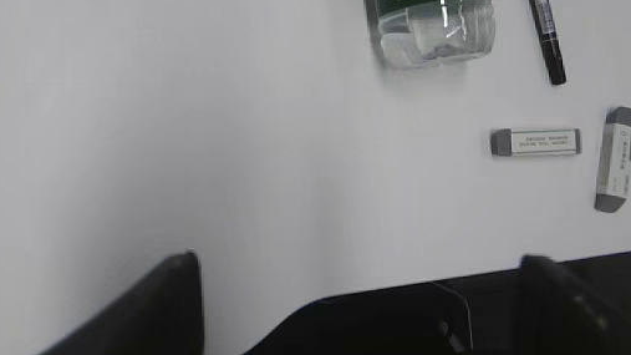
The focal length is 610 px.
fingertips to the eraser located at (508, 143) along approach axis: 9.1in.
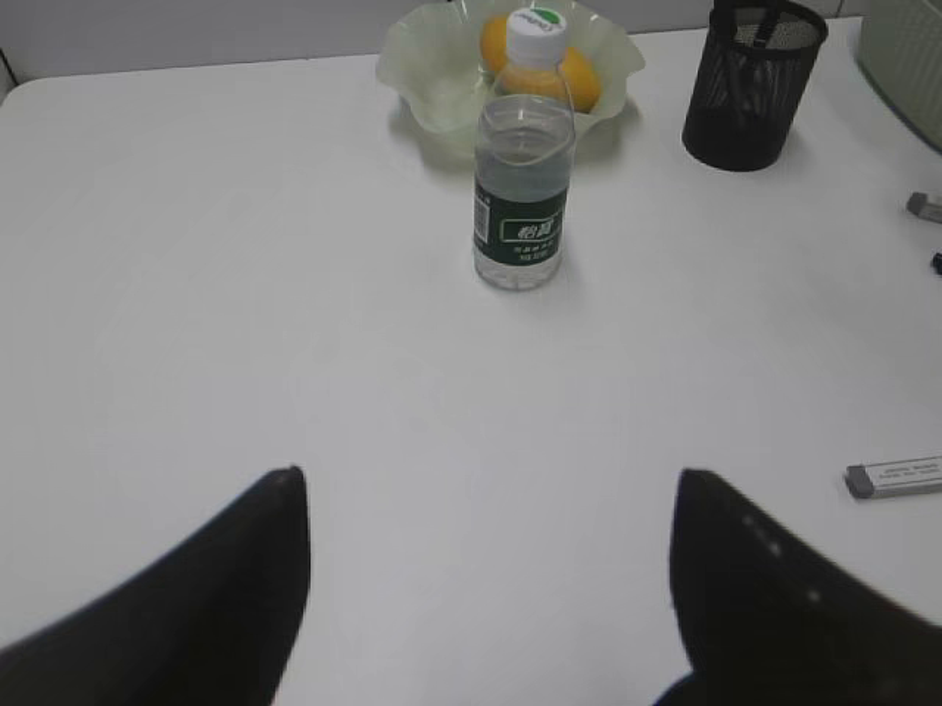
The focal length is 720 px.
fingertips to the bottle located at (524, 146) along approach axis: 12.3in.
